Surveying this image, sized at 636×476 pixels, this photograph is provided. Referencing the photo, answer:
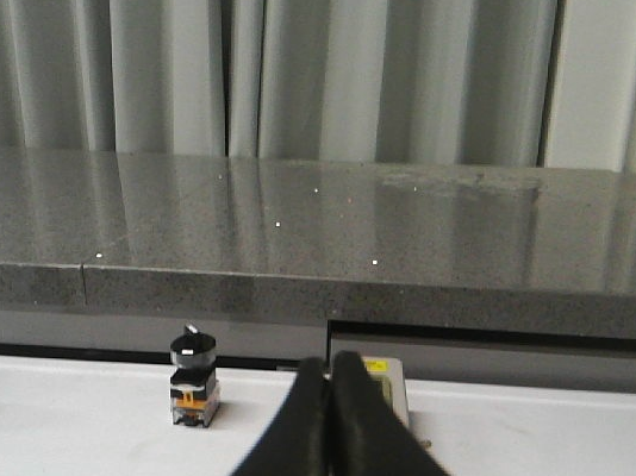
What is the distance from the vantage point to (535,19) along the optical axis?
3.350ft

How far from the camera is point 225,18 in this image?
3.624 feet

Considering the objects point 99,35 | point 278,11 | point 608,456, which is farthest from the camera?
point 99,35

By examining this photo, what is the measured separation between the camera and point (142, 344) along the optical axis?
562mm

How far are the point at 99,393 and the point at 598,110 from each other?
0.936 metres

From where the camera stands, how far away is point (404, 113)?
115.6 centimetres

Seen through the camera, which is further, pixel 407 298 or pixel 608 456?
pixel 407 298

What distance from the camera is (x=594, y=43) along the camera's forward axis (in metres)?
1.006

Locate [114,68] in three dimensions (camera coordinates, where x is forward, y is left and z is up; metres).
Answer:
(1.126, 0.385, 0.322)

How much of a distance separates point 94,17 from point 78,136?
9.35 inches

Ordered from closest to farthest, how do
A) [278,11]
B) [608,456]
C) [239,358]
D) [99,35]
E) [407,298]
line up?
[608,456]
[407,298]
[239,358]
[278,11]
[99,35]

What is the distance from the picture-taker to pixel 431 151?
1150mm

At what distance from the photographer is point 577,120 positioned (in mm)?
1050

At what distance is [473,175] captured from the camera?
1.000 m

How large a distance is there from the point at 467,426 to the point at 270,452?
0.426 meters

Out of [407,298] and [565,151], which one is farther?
[565,151]

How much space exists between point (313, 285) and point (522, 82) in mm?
739

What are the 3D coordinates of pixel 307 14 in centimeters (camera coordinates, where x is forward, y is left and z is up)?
(109.6, 1.9, 41.5)

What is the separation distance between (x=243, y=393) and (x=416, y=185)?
1.666 feet

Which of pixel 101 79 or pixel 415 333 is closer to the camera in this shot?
pixel 415 333

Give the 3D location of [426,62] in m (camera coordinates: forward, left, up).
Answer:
(1.112, -0.206, 0.332)

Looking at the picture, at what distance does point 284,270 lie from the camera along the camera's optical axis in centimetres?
52.9

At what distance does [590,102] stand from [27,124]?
107.2 cm
